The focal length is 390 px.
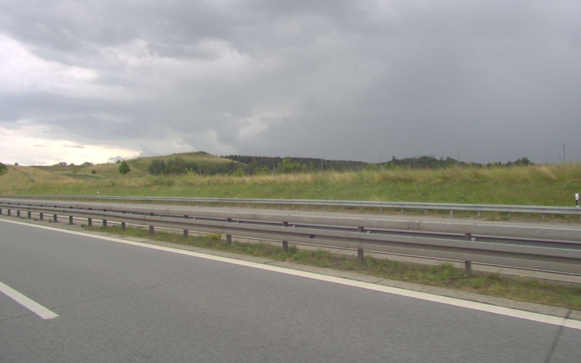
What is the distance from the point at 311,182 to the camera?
30146mm

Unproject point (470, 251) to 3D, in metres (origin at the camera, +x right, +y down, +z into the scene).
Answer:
(2.81, 1.07, 6.07)

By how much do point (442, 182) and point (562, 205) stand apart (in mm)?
6474

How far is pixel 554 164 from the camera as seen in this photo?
20.6 meters

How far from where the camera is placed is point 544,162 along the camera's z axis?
824 inches

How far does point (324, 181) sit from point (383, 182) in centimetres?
502

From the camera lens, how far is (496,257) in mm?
5741

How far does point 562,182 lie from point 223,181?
27.1m

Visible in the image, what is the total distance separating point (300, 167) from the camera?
4216cm

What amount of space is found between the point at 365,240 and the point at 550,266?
288 cm

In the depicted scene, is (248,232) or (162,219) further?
(162,219)

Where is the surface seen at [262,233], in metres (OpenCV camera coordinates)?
(-0.65, 1.17, 8.94)

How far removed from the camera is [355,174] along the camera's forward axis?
28.0 m

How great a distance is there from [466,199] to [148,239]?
16.7 meters

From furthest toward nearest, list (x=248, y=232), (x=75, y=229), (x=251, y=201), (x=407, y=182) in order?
(x=251, y=201), (x=407, y=182), (x=75, y=229), (x=248, y=232)

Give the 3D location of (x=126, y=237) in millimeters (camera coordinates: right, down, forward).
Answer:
(-5230, 1728, 12422)

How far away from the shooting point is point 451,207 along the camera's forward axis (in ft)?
64.9

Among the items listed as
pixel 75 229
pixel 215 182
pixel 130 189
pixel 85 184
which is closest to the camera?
pixel 75 229

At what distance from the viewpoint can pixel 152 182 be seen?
45.9 meters

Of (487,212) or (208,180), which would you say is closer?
(487,212)

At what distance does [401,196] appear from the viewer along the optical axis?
937 inches

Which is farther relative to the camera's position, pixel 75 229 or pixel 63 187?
pixel 63 187

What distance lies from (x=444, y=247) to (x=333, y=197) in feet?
66.5
